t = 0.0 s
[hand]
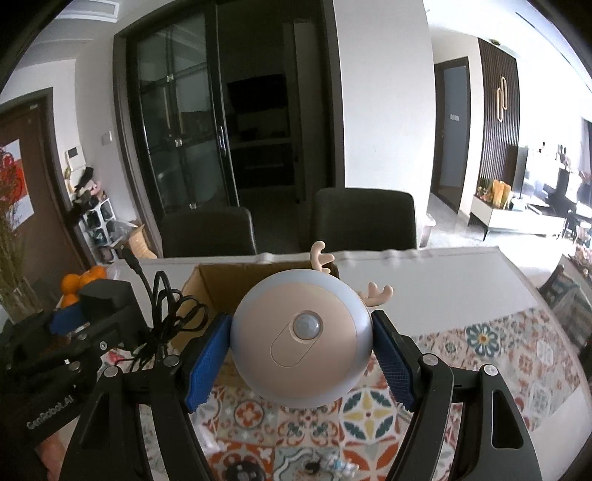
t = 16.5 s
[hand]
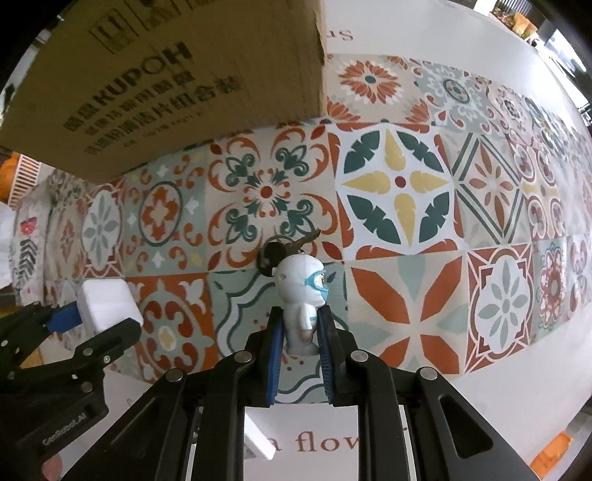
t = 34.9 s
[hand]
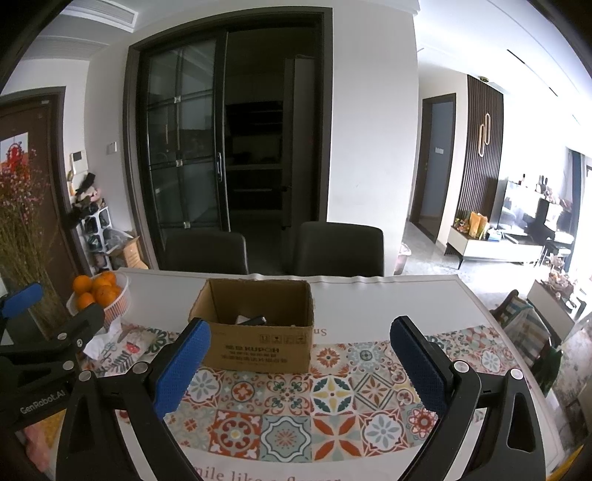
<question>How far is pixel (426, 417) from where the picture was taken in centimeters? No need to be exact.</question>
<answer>32 cm.</answer>
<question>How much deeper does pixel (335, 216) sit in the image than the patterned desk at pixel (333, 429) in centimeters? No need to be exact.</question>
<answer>124 cm.</answer>
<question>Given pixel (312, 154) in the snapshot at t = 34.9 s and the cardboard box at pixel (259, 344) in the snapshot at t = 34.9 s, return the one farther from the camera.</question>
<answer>Pixel (312, 154) in the snapshot at t = 34.9 s.</answer>
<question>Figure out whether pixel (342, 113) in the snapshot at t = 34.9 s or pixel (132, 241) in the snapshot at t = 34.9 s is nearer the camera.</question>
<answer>Pixel (342, 113) in the snapshot at t = 34.9 s.</answer>
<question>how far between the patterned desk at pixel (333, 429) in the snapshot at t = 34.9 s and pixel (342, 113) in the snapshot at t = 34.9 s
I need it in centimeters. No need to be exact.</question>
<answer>153 cm.</answer>
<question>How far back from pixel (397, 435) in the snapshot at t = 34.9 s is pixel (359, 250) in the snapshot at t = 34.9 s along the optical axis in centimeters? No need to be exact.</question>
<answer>63 cm.</answer>
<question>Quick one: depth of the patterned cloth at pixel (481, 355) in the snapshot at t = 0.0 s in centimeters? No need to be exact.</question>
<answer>31 cm.</answer>
